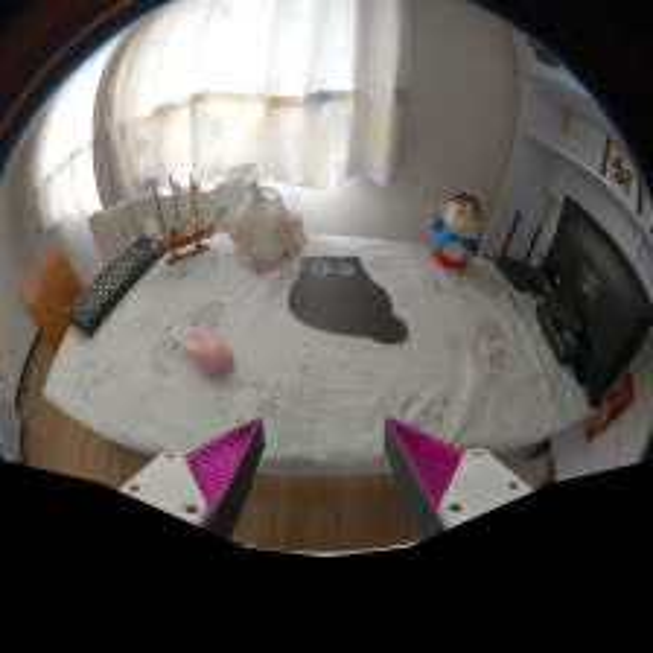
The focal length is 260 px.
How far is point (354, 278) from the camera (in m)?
0.591
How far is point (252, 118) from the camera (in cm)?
59.3
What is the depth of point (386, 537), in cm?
81.8
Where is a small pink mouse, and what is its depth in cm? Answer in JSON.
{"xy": [208, 351], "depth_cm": 38.4}
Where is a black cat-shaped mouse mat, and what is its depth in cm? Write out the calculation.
Position in the image: (345, 295)
Edges: (293, 285), (391, 305)
Size in the image = √((391 - 293)² + (305 - 285)²) = 100 px
Real size ≈ 21.6 cm
Depth = focal length × real size / size in the image = 260 × 21.6 / 100 = 56.2 cm
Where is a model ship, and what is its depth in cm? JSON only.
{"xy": [185, 240], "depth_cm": 55.3}
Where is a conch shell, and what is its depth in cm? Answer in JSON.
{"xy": [269, 223], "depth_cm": 52.0}
